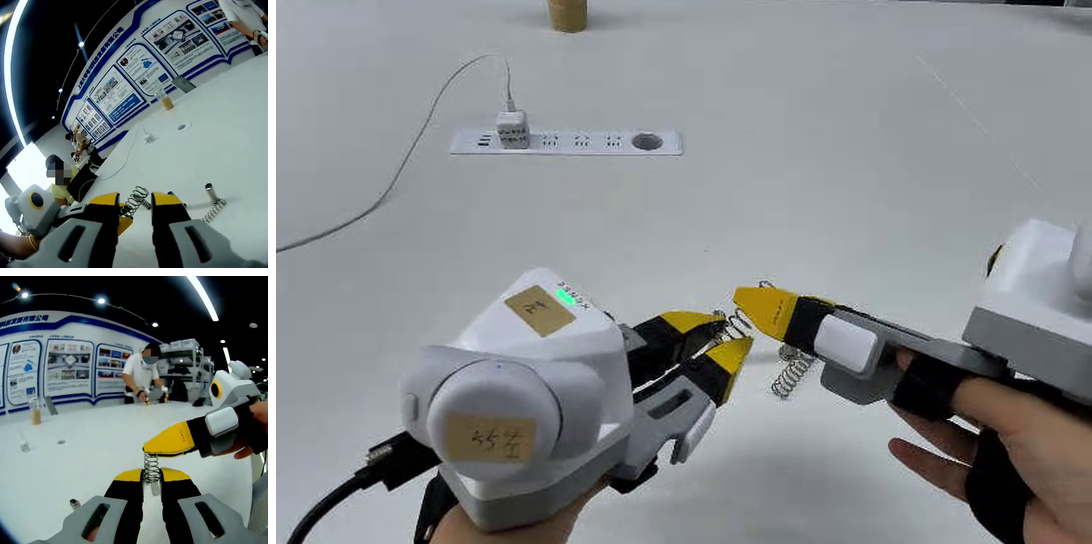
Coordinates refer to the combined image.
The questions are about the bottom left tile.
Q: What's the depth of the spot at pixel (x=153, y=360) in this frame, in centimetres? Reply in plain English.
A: Along the camera's viewing axis, the spot at pixel (x=153, y=360) is 139.3 cm out.
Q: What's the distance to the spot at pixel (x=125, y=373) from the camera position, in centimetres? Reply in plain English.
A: Seen from the camera, the spot at pixel (x=125, y=373) lies at a depth of 143.4 cm.
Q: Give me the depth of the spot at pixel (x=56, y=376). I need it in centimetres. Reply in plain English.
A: In this image, the depth of the spot at pixel (x=56, y=376) is roughly 168.4 cm.
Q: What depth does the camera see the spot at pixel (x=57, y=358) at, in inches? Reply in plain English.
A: In this image, the depth of the spot at pixel (x=57, y=358) is roughly 63.3 in.
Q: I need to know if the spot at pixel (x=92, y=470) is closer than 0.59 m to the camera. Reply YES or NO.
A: YES.
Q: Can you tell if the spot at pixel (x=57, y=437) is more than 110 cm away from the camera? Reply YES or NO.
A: NO.
